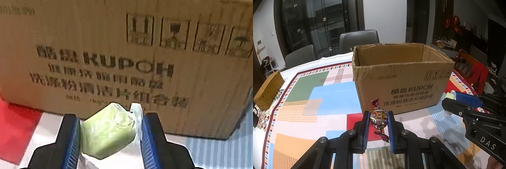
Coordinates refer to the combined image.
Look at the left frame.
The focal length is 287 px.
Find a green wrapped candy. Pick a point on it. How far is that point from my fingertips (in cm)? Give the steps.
Where the fingertips would meet: at (112, 123), depth ≈ 12.9 cm
Green wrapped candy: at (108, 134), depth ≈ 11.9 cm
Forward = object depth − fingertip depth = 11.9 − 12.9 = -1.0 cm
Right of the fingertips ≈ -0.2 cm
Down from the fingertips ≈ 0.2 cm
Straight-line distance = √(forward² + right² + down²) = √((-1.0)² + (-0.2)² + 0.2²) = 1.0 cm
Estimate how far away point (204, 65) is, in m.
0.181
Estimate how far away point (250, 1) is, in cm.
14.3
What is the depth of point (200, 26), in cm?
16.2
